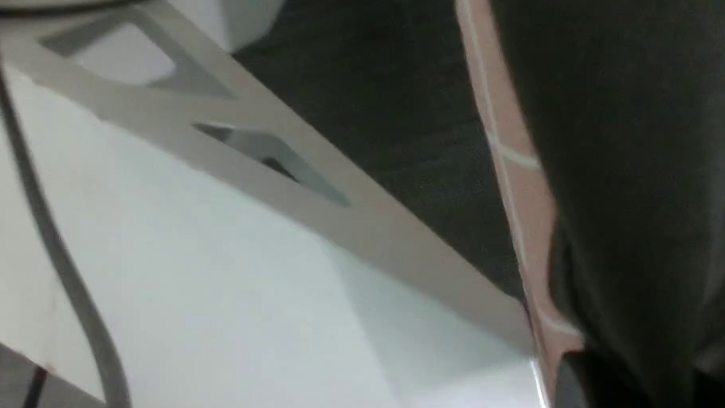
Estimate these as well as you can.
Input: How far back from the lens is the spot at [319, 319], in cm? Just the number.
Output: 21.1
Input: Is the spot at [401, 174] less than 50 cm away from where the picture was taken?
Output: No.
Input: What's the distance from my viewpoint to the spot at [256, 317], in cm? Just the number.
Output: 21.6
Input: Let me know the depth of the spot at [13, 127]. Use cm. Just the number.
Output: 24.1
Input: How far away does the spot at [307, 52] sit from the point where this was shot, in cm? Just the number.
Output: 84.2
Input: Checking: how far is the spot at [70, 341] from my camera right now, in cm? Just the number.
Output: 23.3
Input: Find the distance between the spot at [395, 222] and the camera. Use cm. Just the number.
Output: 22.9
